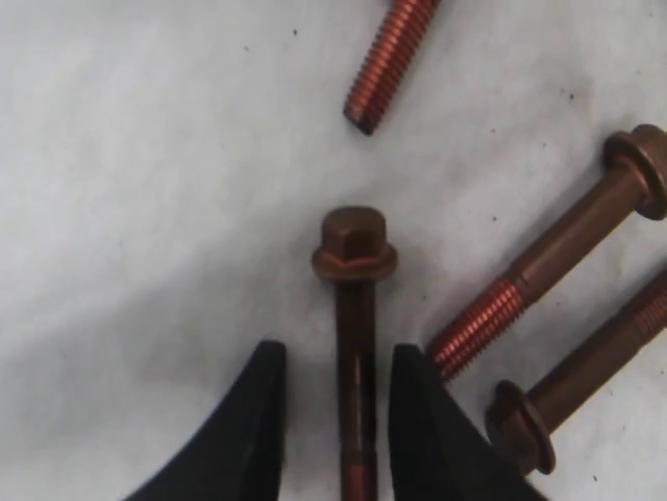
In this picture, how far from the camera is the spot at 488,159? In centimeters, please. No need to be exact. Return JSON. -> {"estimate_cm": 12}
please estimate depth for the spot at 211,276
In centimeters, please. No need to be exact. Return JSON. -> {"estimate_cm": 11}
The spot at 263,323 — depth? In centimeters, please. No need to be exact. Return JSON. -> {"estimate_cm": 12}
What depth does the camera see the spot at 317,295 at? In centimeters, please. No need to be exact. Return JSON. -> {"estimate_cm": 12}
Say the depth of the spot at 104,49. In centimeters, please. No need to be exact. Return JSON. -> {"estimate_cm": 10}
